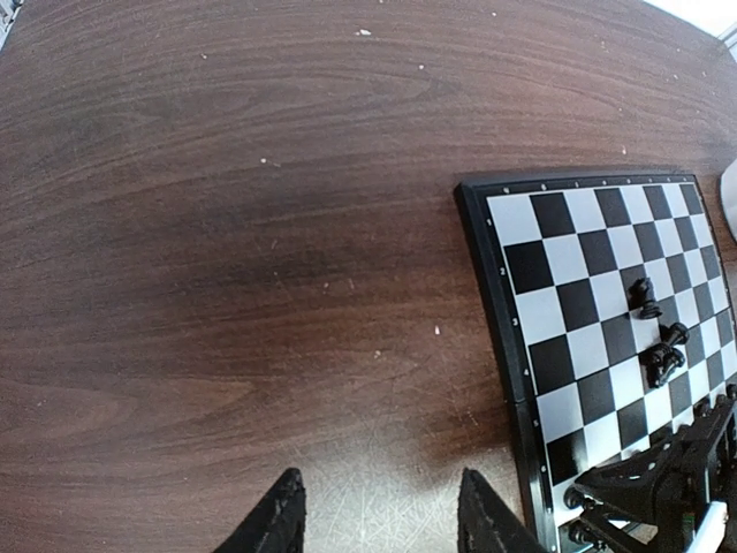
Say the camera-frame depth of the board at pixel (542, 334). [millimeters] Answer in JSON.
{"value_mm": 227}
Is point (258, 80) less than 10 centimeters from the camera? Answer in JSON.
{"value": false}
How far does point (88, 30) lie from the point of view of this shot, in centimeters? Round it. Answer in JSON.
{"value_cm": 23}
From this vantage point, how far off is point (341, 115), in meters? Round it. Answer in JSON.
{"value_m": 0.25}
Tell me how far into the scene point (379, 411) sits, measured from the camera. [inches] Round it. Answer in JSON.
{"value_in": 9}
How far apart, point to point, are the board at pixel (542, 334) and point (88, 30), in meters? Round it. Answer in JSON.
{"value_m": 0.45}
